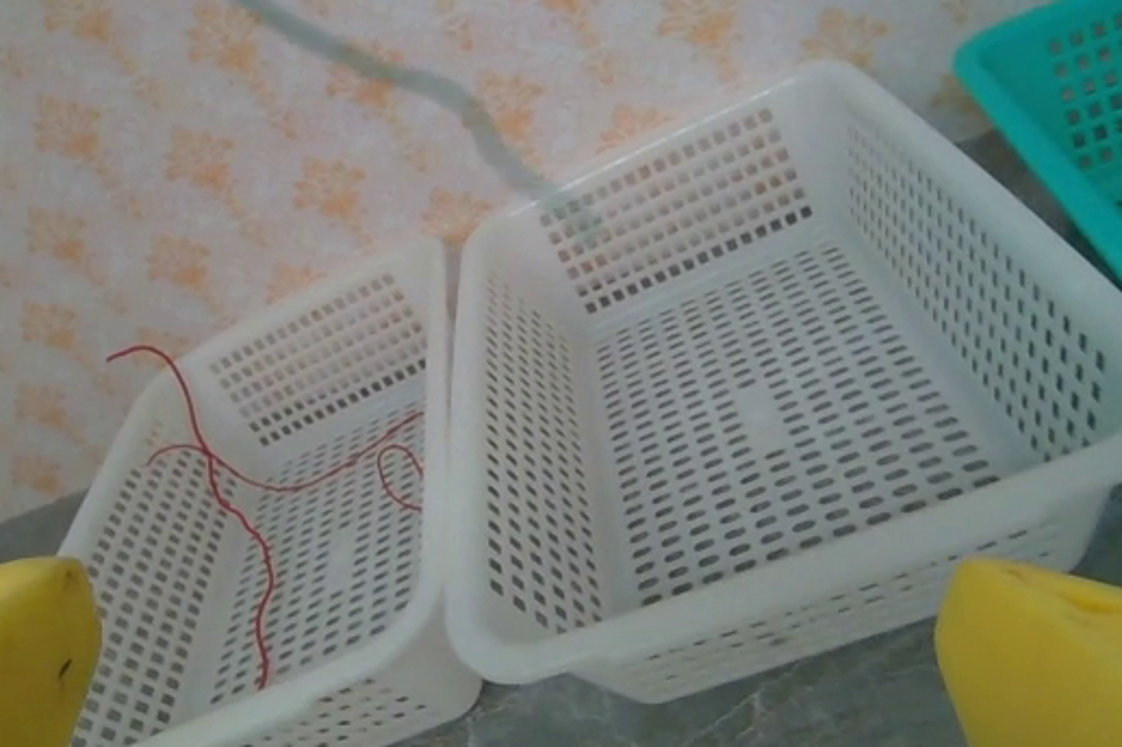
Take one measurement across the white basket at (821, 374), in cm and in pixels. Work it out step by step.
Actual size ≈ 26.3 cm
Edges: (451, 486), (1085, 265)
Size in the image = sqrt((1085 - 451)^2 + (486 - 265)^2) = 671 px
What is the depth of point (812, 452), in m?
0.422
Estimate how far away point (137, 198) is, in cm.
62.6
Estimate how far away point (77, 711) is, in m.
0.091
